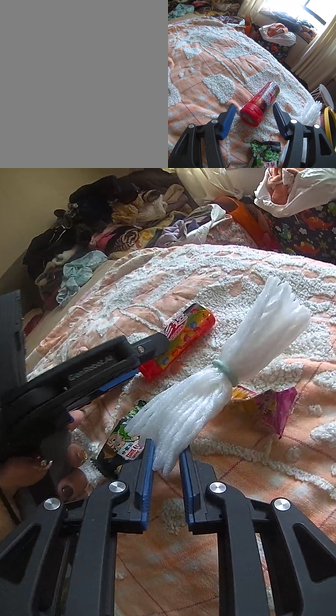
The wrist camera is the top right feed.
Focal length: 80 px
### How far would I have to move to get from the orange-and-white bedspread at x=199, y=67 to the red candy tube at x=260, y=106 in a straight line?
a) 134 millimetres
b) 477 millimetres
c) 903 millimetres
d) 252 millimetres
a

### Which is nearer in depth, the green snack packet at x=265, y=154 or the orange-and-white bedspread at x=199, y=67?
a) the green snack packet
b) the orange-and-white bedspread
a

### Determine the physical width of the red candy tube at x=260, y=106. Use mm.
30 millimetres

